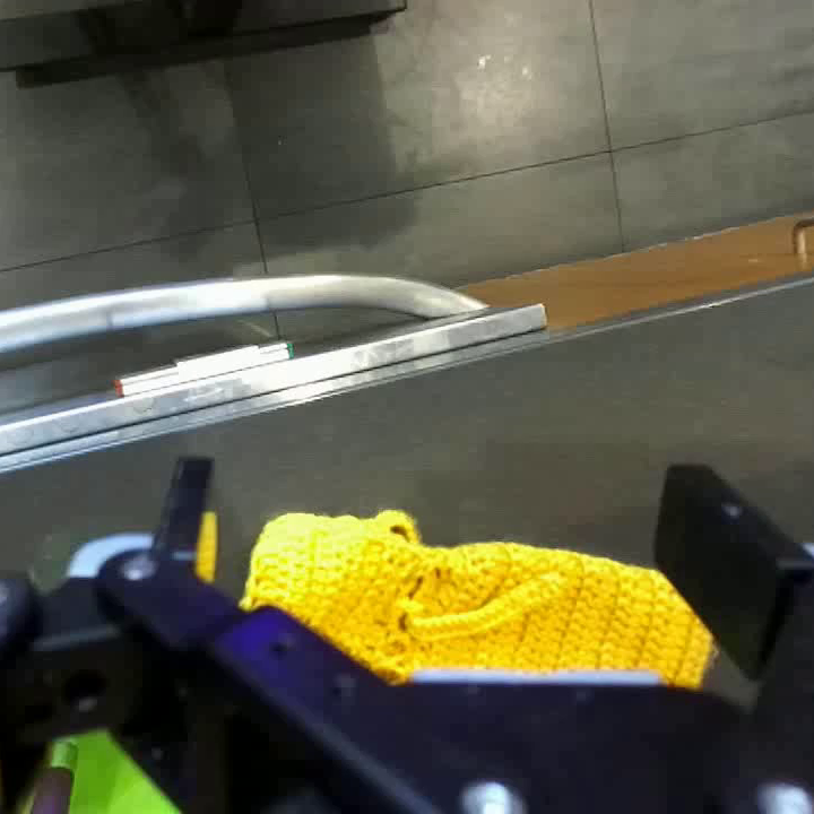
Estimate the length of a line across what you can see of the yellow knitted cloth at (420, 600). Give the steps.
Real span ≈ 25.0 cm
Opposite edges: (250, 562), (708, 665)
Apparent span = sqrt((708 - 250)^2 + (665 - 562)^2) = 469 px
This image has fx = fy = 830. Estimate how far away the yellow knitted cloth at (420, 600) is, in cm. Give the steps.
Depth = focal length * real span / apparent span = 830 * 25.0 / 469 = 44.2 cm
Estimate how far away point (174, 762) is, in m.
0.105
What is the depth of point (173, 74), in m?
1.221
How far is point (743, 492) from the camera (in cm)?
49.4
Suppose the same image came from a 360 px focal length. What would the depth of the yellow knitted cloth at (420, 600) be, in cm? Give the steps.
Depth = focal length * real span / apparent span = 360 * 25.0 / 469 = 19.2 cm
